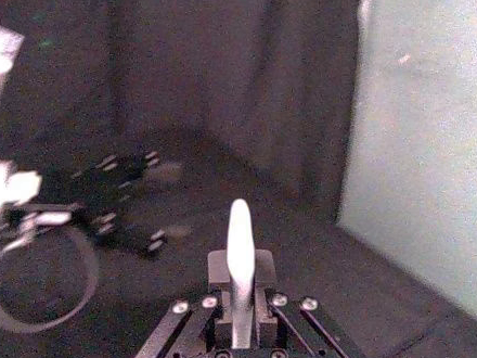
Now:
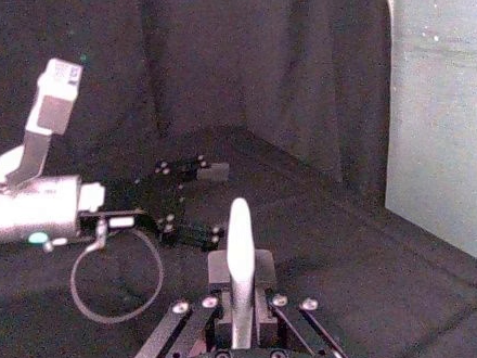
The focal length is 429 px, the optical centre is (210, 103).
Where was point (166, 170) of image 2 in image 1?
[111, 165]
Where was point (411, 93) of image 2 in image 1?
[374, 112]
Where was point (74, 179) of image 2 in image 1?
[4, 165]
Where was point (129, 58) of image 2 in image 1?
[90, 47]
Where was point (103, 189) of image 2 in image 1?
[39, 179]
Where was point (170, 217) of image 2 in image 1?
[110, 216]
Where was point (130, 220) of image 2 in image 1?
[66, 217]
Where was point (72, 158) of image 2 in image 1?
[18, 148]
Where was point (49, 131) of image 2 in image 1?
out of view
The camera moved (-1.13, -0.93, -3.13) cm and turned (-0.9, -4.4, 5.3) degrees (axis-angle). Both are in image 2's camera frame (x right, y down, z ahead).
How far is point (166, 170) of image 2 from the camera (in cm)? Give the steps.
In image 1: (111, 165)
Lens distortion: small
Corrected for the turn = (111, 165) rotated by (0.9, 4.4, -5.3) degrees = (151, 165)
Parallax in x = 151 - 166 = -15 px
Pixels from centre = 151 - 210 = -59 px
Depth = (focal length * move right - pixels from centre * move ahead) / parallax = (429 * (-1.13) - (-59) * (-3.13)) / (-15) = (-484.77 - 184.67) / (-15) = -669.44 / (-15) = 44.6 cm
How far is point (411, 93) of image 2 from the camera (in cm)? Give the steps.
In image 1: (374, 112)
Lens distortion: small
Corrected for the turn = (374, 112) rotated by (0.9, 4.4, -5.3) degrees = (413, 88)
Parallax in y = 88 - 93 = -5 px, too small to triangulate
Estimated depth: about 86.4 cm
